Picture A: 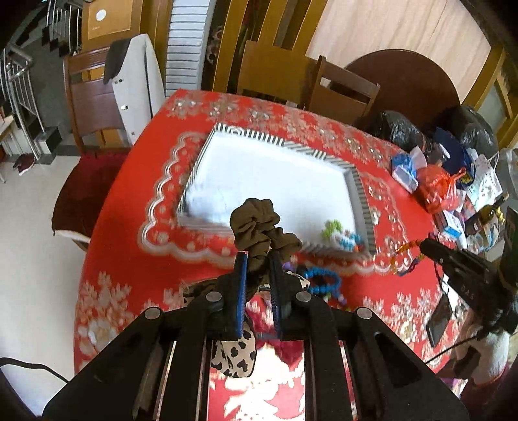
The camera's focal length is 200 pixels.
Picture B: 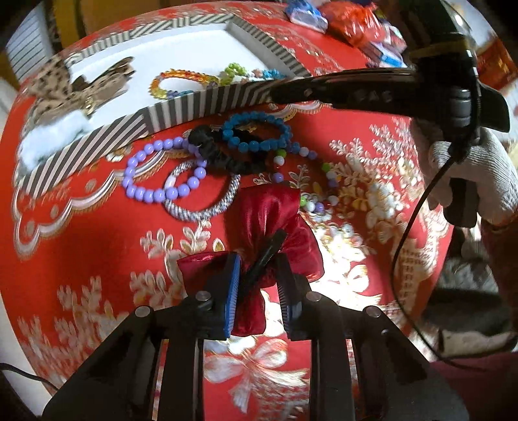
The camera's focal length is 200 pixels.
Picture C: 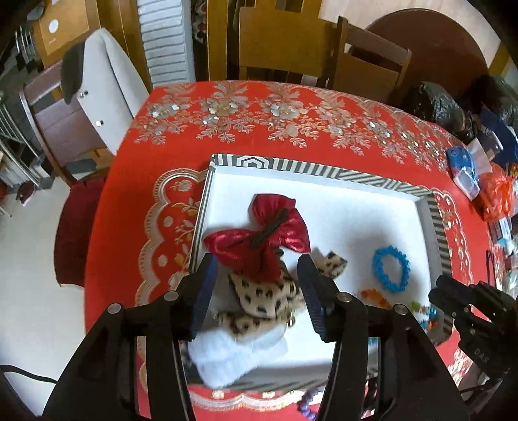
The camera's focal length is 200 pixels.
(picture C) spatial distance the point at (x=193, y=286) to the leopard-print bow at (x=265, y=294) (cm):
7
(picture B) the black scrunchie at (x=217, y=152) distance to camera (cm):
14
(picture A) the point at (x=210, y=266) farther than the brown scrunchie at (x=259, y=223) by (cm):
12
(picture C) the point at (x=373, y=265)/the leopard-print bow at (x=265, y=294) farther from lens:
point at (x=373, y=265)
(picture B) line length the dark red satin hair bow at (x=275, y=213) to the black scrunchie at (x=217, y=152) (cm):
6
